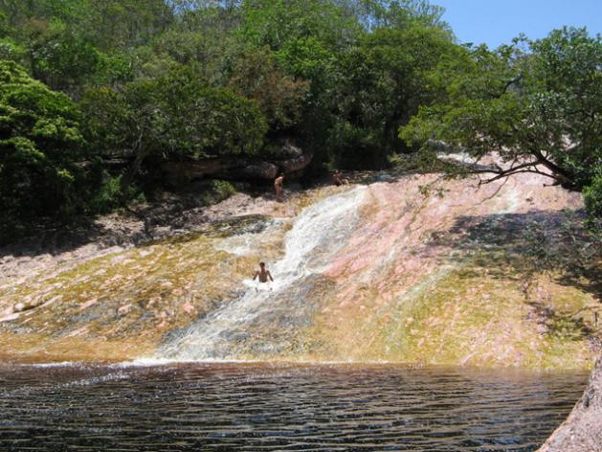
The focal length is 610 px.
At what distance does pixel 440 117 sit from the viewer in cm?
2812

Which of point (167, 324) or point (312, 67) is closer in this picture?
point (167, 324)

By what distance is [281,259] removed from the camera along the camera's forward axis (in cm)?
2686

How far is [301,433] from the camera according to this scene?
9.41 meters

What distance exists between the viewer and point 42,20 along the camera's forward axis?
4748 cm

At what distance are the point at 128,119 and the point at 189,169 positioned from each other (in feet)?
20.9

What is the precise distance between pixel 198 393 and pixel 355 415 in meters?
4.04

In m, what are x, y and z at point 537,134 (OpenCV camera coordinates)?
(9.05, -3.50, 23.45)

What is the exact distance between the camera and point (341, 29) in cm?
5312

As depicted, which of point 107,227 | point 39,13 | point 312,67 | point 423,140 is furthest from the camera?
point 39,13

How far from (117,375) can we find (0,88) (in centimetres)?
2054

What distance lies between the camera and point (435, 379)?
1425 cm

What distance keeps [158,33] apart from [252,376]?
57671 mm

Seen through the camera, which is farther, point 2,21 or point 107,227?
point 2,21

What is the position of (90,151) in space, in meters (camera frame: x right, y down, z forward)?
(-11.29, -3.98, 32.88)

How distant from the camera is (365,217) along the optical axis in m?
29.3

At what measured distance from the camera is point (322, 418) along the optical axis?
10375 mm

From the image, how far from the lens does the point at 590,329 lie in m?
17.3

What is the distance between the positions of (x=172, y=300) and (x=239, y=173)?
17.3m

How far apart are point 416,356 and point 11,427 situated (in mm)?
11187

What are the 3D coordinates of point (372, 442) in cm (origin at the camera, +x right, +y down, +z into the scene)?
(103, 311, 879)

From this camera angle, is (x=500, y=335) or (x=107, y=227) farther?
(x=107, y=227)

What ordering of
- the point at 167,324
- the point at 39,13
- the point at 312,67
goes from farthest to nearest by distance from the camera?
the point at 39,13 → the point at 312,67 → the point at 167,324
